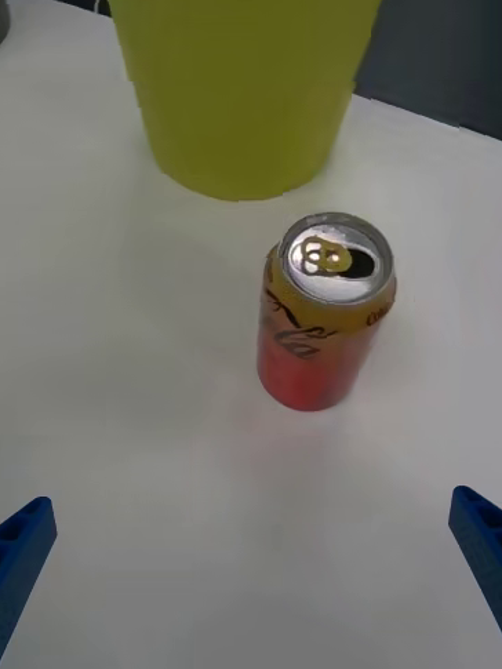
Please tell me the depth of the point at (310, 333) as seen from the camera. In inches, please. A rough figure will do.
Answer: 10 inches.
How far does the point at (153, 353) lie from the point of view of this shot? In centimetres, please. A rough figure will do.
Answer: 35 centimetres.
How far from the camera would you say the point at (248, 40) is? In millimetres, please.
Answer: 302 millimetres.
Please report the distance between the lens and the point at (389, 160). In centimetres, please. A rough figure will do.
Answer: 44 centimetres.
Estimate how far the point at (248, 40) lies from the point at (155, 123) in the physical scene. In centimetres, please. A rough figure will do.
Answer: 11 centimetres.
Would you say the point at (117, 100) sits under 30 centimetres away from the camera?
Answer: No.
